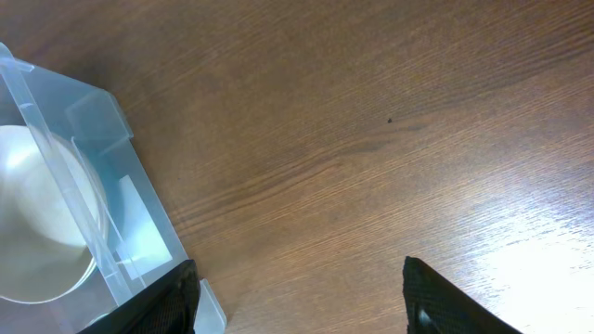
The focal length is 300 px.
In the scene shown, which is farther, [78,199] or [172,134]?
[172,134]

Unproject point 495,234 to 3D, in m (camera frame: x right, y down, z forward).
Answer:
(0.213, 0.072, 0.317)

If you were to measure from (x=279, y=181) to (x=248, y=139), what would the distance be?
0.062m

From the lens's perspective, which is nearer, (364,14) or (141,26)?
(364,14)

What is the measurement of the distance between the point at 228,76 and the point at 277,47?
2.63 inches

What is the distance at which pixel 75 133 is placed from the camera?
11.86 inches

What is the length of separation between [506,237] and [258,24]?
35.8 centimetres

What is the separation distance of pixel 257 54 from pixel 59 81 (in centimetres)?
20.8

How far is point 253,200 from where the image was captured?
36.1 cm

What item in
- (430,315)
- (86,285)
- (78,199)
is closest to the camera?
(430,315)

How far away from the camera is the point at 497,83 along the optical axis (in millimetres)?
307

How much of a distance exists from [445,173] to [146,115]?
36.1cm

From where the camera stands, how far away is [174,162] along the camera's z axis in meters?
0.376

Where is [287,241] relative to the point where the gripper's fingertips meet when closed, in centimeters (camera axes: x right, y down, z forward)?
(-0.8, 5.5, 26.3)

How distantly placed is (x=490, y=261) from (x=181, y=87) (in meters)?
0.403

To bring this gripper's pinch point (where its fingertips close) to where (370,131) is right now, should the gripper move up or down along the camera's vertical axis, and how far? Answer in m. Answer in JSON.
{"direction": "up", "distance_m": 0.073}

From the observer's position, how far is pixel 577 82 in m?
0.294

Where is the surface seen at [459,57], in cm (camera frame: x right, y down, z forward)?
(17.2, -11.4, 31.1)

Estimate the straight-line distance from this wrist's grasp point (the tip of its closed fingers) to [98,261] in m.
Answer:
0.246

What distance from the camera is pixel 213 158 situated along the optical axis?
366 millimetres

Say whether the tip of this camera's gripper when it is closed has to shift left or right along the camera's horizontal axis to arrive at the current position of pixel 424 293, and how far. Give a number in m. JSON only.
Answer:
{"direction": "right", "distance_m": 0.034}

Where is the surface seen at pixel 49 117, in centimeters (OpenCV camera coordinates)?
(-22.2, -4.4, 27.0)

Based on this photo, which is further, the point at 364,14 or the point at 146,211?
the point at 146,211

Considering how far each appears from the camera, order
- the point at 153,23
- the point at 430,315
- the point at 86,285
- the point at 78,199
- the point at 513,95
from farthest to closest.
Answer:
1. the point at 86,285
2. the point at 153,23
3. the point at 513,95
4. the point at 78,199
5. the point at 430,315

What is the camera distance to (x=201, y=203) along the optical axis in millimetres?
373

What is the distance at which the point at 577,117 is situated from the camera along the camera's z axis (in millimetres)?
296

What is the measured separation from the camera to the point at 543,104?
30.1 centimetres
